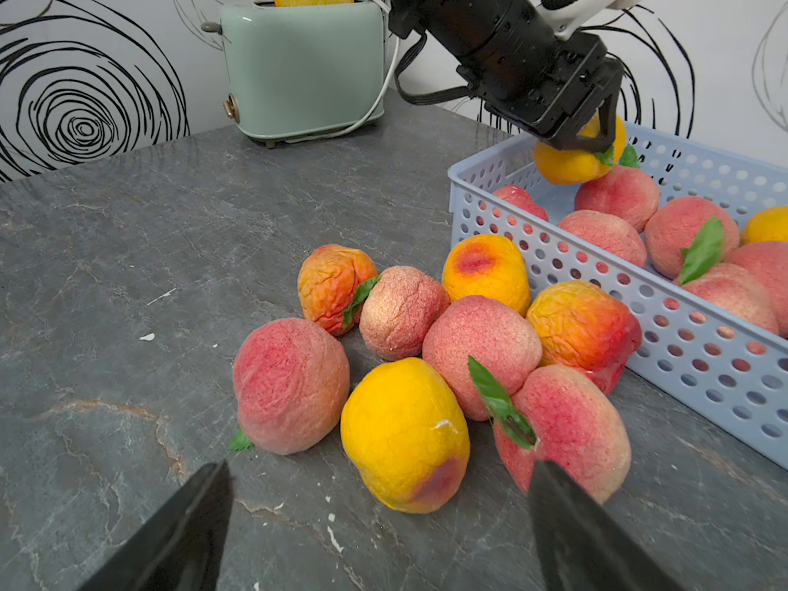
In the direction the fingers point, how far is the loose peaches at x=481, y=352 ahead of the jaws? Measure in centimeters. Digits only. 11.7
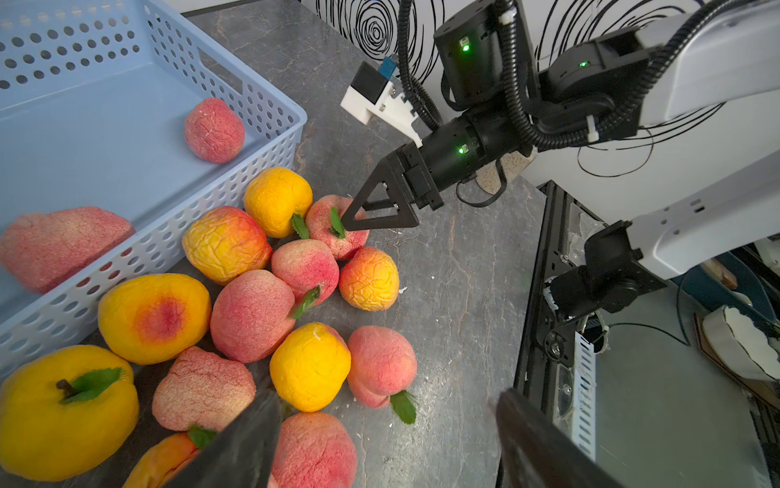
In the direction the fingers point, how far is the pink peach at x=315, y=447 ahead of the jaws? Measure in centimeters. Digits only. 5.1
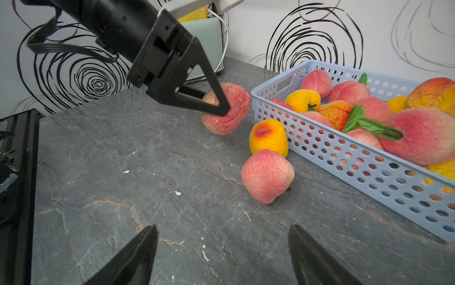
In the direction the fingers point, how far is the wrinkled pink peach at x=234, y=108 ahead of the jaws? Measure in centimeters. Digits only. 13.3
